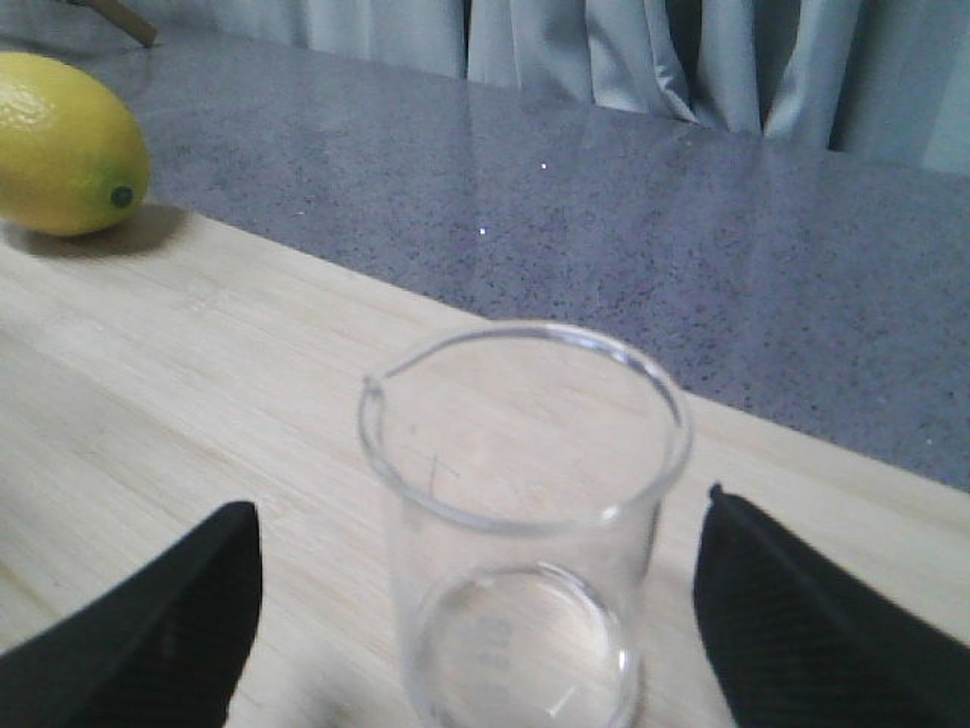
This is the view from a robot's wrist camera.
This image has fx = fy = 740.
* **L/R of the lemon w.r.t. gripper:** left
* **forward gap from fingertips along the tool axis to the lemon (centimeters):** 17.2
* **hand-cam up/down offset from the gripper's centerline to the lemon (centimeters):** up: 3.8
